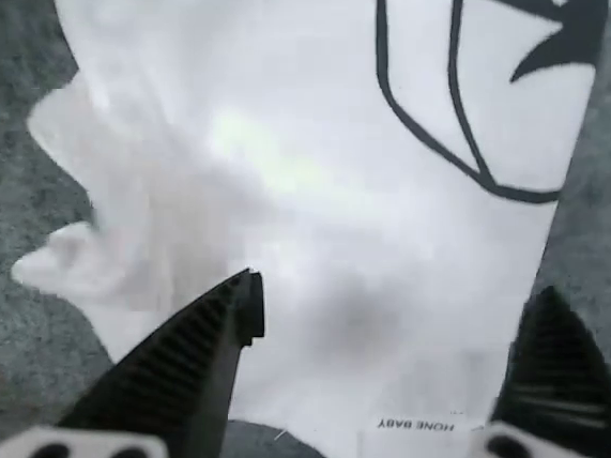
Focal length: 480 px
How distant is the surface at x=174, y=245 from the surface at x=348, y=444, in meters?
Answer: 0.126 m
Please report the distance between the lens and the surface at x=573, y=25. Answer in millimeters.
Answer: 136 mm
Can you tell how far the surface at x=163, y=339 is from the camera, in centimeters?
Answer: 10.2 cm
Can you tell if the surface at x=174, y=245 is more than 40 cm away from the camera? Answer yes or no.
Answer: no
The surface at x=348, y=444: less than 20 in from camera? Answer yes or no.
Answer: yes
